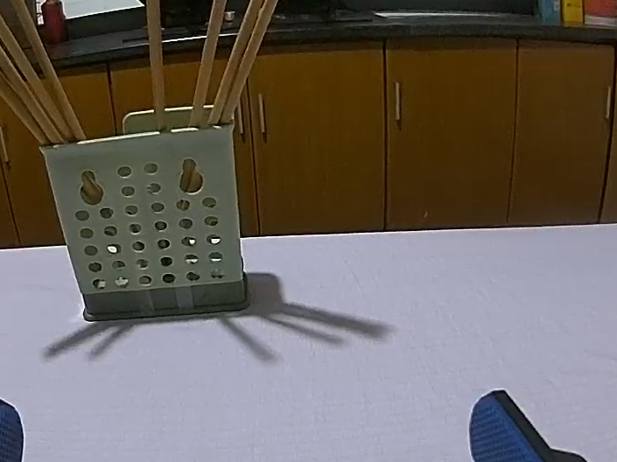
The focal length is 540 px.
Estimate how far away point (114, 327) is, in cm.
40.9
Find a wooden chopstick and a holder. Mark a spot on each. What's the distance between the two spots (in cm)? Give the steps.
Wooden chopstick: pixel (71, 113), depth ≈ 34.3 cm
Holder: pixel (149, 204), depth ≈ 37.6 cm
Gap in the image plane ≈ 7.7 cm
Depth gap = 37.6 - 34.3 = 3.3 cm
Straight-line distance = √(gap in the image plane² + depth gap²) = √(7.7² + 3.3²) = 8.4 cm
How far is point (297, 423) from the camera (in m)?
0.303
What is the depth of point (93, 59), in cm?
141.1
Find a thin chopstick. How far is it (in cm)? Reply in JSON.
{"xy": [221, 94], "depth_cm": 33.8}
